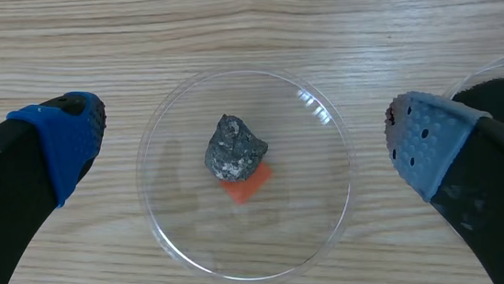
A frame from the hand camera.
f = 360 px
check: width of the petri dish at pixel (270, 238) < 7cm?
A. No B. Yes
A

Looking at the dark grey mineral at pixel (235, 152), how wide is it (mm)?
23mm.

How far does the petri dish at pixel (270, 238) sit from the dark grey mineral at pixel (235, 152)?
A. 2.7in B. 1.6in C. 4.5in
B

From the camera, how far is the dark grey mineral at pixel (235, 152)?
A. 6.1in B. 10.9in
A

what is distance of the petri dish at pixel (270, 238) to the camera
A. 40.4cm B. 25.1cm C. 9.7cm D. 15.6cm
D

